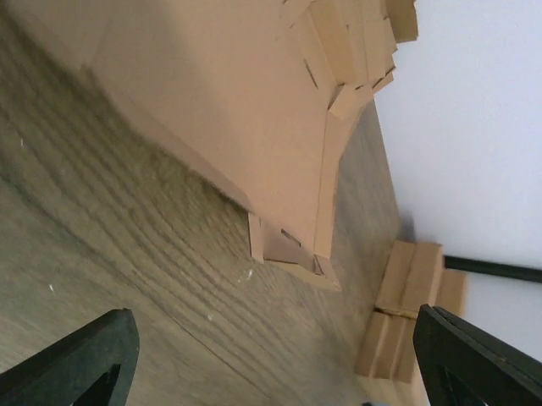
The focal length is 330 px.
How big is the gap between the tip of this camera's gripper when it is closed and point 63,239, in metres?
0.161

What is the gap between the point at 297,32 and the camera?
35.9cm

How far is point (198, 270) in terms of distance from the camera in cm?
28.7

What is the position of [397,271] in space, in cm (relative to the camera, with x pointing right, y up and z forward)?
(28.3, -15.2, 76.0)

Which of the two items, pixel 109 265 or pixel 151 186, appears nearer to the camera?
pixel 109 265

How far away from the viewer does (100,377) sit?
79 mm

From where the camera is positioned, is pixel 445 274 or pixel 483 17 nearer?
pixel 483 17

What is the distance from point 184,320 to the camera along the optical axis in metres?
0.278

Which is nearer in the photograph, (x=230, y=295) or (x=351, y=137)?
(x=230, y=295)

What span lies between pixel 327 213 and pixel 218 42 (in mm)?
222

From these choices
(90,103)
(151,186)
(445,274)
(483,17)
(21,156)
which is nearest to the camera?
(21,156)

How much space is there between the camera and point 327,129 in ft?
1.420

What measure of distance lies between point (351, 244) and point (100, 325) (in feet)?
1.767

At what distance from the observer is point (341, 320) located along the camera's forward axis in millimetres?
573

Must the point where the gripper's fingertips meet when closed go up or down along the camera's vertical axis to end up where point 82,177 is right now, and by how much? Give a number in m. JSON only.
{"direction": "up", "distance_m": 0.052}

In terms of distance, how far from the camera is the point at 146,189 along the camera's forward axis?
9.41 inches

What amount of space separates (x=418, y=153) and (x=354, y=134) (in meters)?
0.234

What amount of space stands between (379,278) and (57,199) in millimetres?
679

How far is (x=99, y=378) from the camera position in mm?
79

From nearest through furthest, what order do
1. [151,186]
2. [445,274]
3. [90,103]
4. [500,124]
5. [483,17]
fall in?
[90,103] → [151,186] → [483,17] → [500,124] → [445,274]

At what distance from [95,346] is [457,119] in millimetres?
690

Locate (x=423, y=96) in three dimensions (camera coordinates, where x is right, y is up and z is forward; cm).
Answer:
(27.6, 20.3, 61.2)

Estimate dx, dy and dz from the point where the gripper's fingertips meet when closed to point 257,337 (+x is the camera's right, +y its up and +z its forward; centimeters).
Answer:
(-2.0, -11.2, 27.2)

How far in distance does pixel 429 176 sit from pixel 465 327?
74.1 cm

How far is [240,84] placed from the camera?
0.282 metres

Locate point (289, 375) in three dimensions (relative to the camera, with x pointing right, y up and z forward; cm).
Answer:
(1.9, -22.3, 43.3)

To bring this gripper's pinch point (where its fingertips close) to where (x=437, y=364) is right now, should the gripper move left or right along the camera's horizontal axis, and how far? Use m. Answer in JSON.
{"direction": "right", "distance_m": 0.040}
